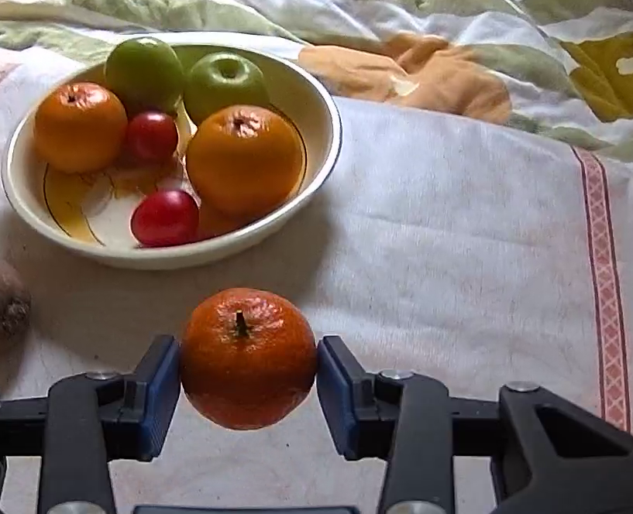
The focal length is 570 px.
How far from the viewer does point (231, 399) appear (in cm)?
13.0

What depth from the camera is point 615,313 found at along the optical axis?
29.2cm

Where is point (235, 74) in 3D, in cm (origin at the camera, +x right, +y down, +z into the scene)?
(-4.7, -11.0, 33.4)

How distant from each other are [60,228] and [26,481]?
144mm

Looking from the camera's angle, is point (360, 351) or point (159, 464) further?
point (360, 351)

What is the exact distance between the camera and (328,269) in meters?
0.304

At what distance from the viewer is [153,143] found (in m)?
0.327

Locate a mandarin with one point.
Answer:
[248,368]

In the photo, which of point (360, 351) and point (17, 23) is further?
point (17, 23)

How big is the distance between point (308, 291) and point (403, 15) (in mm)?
642

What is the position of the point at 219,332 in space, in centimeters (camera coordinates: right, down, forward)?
(-2.2, 1.8, 13.2)

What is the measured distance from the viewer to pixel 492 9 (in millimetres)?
798

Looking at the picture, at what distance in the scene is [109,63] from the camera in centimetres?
34.6

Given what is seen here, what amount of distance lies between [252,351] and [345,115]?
0.959ft

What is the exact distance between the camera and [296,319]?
14.1 centimetres

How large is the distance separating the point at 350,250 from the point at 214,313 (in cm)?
18.4

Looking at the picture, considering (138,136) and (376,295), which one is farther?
(138,136)

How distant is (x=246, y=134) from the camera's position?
287mm
